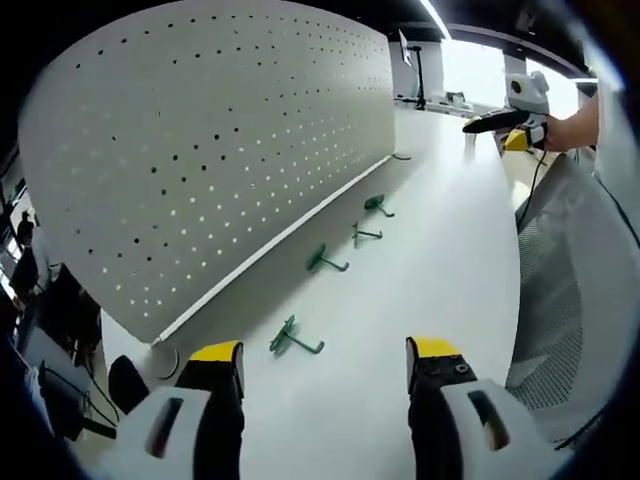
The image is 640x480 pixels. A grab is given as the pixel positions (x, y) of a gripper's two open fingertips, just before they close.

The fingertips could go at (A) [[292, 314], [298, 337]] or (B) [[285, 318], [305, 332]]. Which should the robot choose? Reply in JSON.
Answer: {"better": "B", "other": "slips"}

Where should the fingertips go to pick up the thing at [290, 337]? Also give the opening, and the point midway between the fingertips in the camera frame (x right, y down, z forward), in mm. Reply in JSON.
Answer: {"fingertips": [[263, 333], [307, 338]], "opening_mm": 47, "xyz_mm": [-39, 94, 200]}

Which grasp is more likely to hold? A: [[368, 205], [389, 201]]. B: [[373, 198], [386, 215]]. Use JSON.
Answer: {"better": "B", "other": "finger_hits_object"}

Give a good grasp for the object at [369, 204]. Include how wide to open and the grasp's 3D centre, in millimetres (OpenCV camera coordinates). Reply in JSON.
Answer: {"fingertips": [[359, 201], [396, 209]], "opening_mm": 69, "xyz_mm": [95, -67, 355]}

